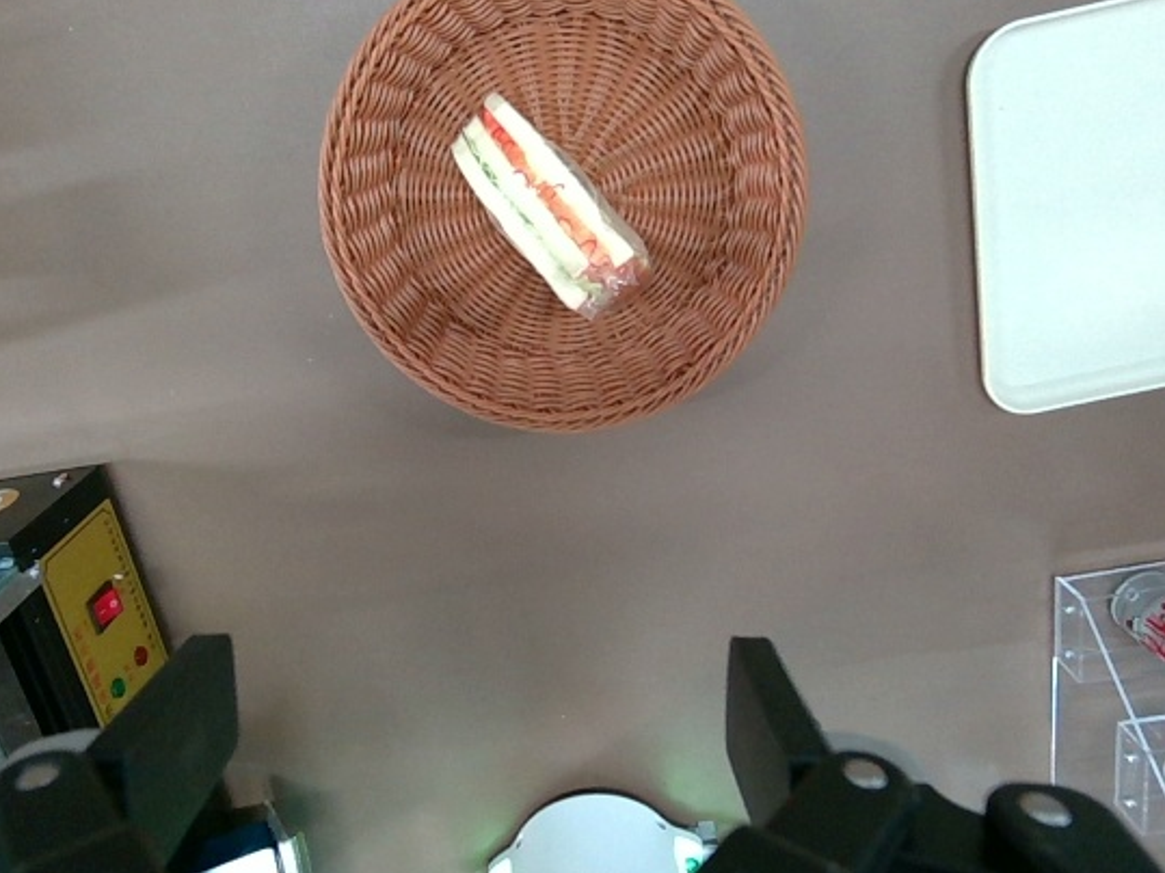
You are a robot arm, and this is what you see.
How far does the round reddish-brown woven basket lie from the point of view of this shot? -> 54.6 centimeters
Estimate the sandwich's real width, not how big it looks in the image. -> 5.4 centimeters
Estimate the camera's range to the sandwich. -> 46.3 centimeters
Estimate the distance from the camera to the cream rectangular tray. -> 55.7 centimeters
